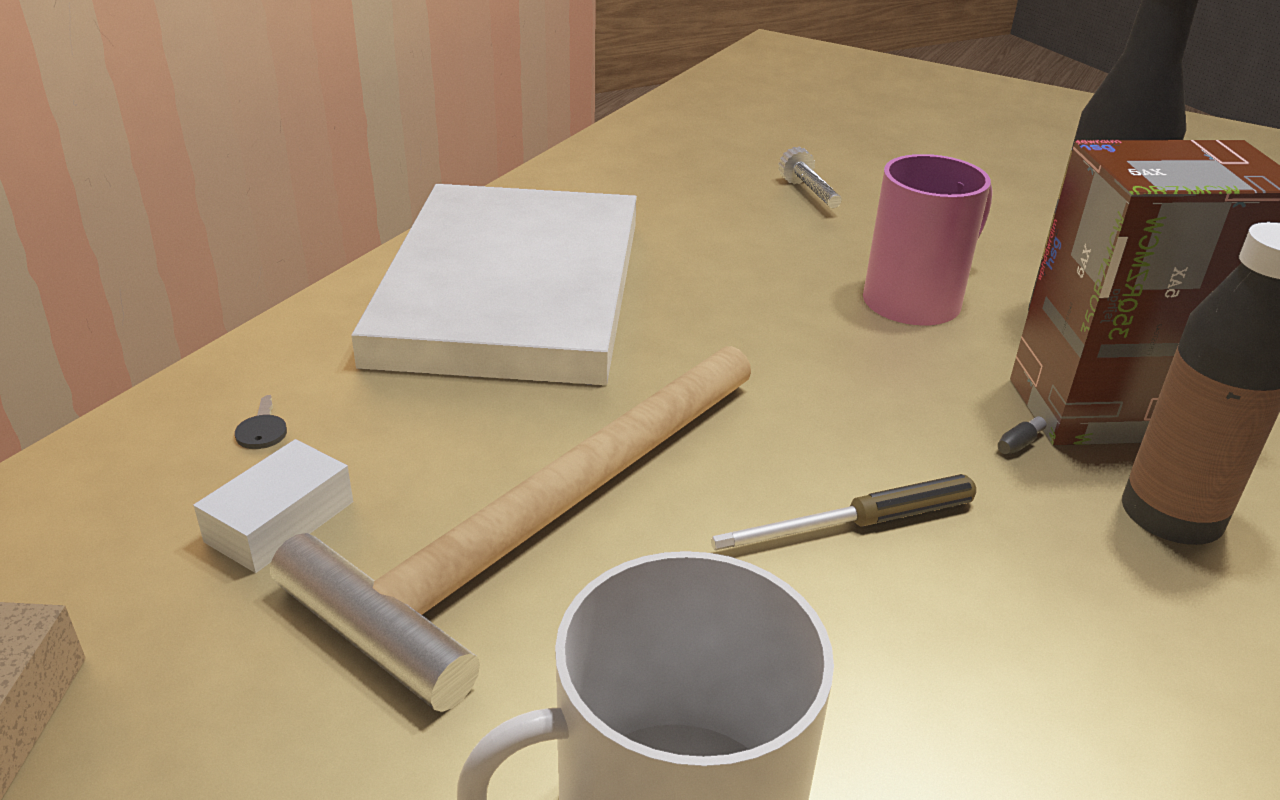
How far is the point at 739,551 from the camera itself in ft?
1.757

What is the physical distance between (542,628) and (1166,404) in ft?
1.050

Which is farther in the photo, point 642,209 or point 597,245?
point 642,209

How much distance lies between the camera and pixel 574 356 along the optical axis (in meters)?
0.639

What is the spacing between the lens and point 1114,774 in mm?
436

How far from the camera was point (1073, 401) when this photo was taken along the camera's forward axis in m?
0.596

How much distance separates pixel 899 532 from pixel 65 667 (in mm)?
387

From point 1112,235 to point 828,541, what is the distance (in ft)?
0.688

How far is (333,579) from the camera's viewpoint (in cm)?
47.5

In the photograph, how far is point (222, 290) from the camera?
97.6cm

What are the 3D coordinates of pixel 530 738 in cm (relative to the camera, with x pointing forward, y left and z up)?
(34.3, 3.5, -10.7)

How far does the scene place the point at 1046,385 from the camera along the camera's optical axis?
619 mm

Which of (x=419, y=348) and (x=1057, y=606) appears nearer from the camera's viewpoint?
(x=1057, y=606)

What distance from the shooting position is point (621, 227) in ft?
2.519

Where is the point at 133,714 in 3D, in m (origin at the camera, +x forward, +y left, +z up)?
(0.445, 0.208, -0.129)

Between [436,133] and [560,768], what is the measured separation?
0.918 m

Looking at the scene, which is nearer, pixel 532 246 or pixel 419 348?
pixel 419 348
